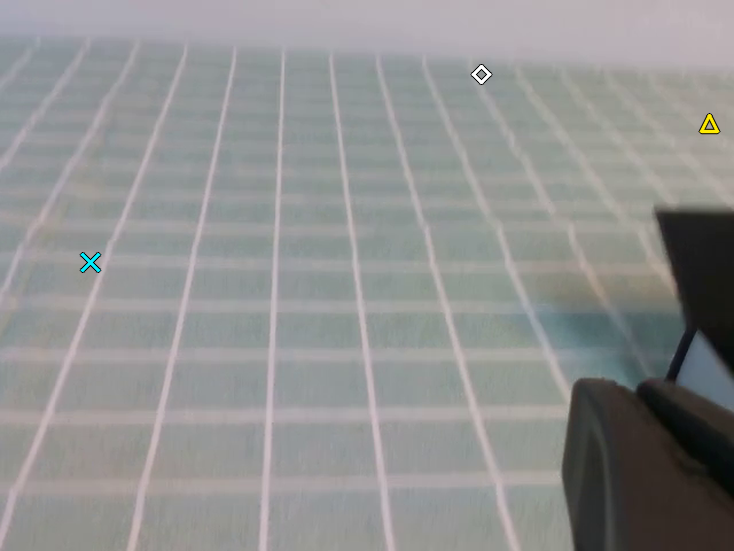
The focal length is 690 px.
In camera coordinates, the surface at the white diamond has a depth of 70 centimeters.
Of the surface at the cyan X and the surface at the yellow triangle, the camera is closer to the surface at the cyan X.
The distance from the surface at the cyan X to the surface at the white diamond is 46 centimeters.
